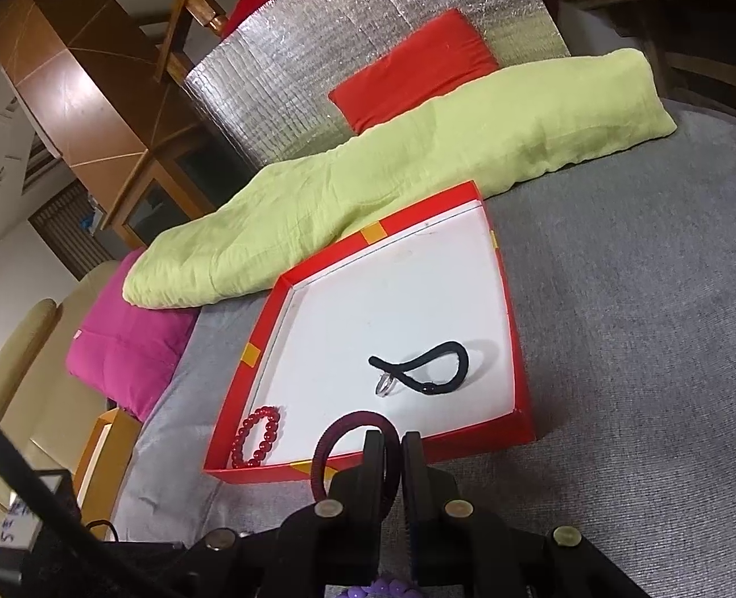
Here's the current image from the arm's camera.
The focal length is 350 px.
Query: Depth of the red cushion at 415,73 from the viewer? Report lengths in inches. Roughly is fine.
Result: approx. 28 in
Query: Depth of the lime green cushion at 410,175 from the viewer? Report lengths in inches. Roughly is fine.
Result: approx. 16 in
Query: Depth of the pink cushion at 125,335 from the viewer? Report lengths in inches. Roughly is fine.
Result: approx. 23 in
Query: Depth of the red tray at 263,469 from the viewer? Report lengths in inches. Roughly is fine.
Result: approx. 8 in
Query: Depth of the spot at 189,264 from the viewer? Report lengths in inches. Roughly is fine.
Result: approx. 20 in
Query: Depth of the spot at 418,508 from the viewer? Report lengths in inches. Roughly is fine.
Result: approx. 3 in
